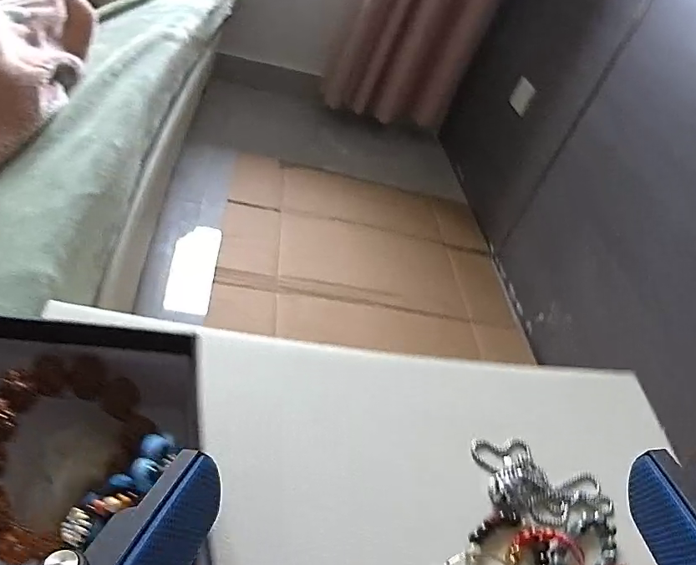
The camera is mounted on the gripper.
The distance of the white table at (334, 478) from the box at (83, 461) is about 12 centimeters.
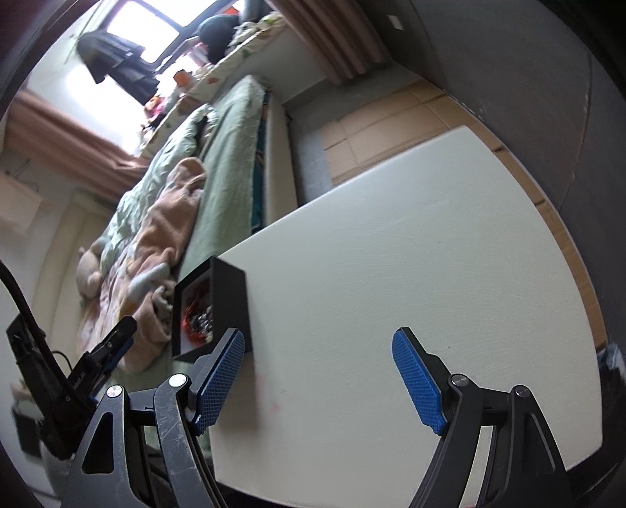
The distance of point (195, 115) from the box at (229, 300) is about 95 centimeters.
